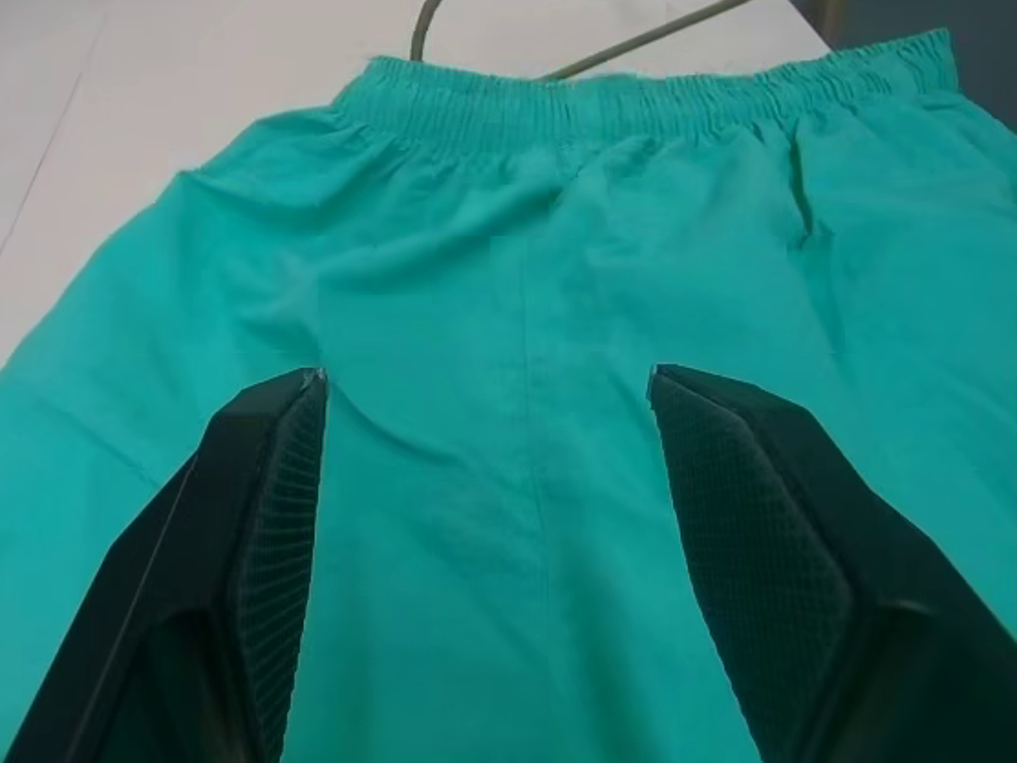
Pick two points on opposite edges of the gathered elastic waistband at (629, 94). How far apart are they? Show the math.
Real size ~ 22.5 cm
Opposite edges: (337, 108), (955, 79)
Apparent size = sqrt((955 - 337)**2 + (108 - 79)**2) = 619 px
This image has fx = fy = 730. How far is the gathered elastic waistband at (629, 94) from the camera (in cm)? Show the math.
Distance from the camera = focal length * real size / apparent size = 730 * 22.5 / 619 = 26.5 cm
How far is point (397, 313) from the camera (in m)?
0.228
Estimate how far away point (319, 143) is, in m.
0.278
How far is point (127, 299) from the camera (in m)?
0.263
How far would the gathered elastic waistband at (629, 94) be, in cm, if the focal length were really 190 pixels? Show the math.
Distance from the camera = focal length * real size / apparent size = 190 * 22.5 / 619 = 6.9 cm
